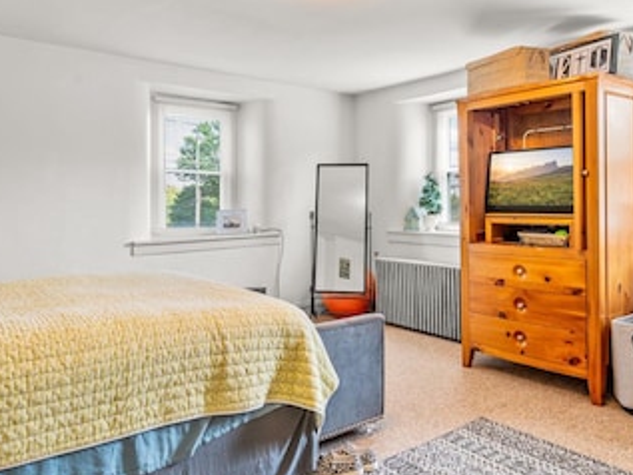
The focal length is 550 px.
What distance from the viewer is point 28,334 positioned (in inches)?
63.1

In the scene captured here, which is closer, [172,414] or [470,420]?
[172,414]

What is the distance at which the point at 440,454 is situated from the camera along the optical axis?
2.45 meters

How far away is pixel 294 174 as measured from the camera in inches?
204

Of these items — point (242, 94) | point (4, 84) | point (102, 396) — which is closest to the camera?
point (102, 396)

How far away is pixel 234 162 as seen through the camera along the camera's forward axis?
16.6 ft

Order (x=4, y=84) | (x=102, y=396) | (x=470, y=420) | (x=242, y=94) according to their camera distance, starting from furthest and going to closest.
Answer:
(x=242, y=94)
(x=4, y=84)
(x=470, y=420)
(x=102, y=396)

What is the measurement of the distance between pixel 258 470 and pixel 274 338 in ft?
1.55

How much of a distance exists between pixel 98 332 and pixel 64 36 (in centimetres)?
264

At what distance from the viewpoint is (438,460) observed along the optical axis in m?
2.40

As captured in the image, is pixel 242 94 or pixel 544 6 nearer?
pixel 544 6

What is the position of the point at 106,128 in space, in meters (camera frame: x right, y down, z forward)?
(-1.52, -0.80, 4.00)

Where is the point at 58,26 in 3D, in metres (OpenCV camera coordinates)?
(-1.58, -1.29, 3.36)

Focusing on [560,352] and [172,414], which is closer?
[172,414]

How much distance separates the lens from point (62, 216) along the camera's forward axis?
12.6 ft

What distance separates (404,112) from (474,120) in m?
1.48

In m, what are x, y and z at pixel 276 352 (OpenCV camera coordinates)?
(-0.14, 0.42, 2.01)

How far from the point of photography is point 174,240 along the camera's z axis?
4.38 meters

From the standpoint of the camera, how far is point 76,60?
3837 millimetres

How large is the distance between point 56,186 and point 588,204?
3.39 metres

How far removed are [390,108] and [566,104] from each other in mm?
1981

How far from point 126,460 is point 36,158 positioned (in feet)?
8.80

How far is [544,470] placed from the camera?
230cm
